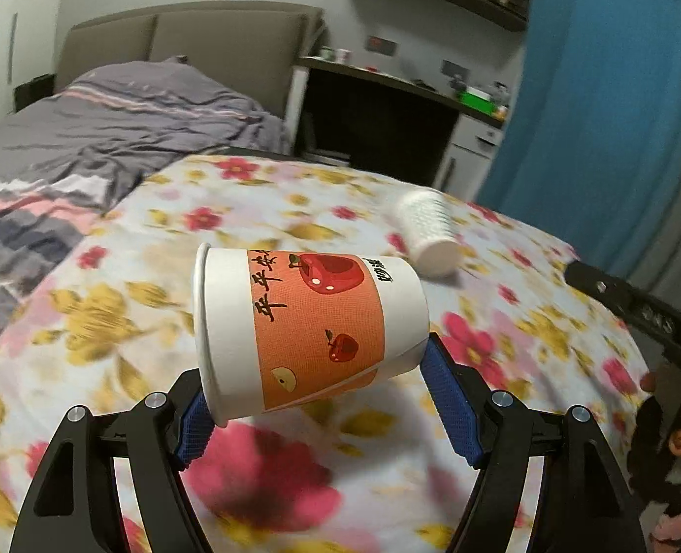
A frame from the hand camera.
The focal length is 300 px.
The point at (295, 120) appears at a camera distance of 113.5 centimetres.
The point at (420, 322) appears at a camera distance of 10.6 centimetres.
The point at (573, 346) appears at a camera distance of 27.7 centimetres.
